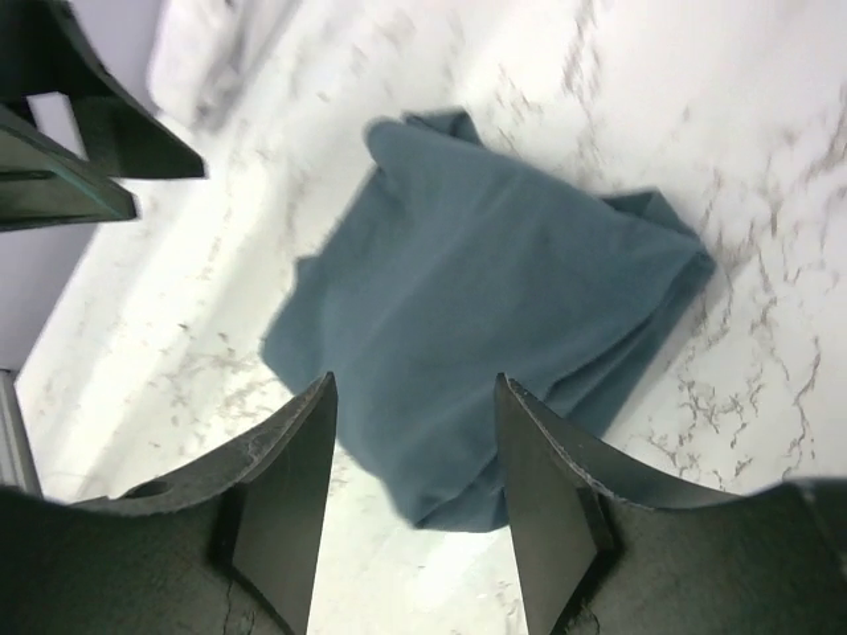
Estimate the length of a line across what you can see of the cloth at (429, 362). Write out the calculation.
Actual size: about 17.6 cm
Edges: (361, 463), (555, 179)
Apparent size = sqrt((555 - 361)^2 + (463 - 179)^2) = 344 px
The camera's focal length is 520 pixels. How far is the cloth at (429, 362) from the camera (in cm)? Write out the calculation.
Distance from the camera = focal length * actual size / apparent size = 520 * 17.6 / 344 = 26.6 cm
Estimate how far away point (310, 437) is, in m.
0.11
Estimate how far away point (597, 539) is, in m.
0.07
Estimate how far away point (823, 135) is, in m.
0.23
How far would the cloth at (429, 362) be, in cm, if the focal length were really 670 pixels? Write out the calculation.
Distance from the camera = focal length * actual size / apparent size = 670 * 17.6 / 344 = 34.3 cm
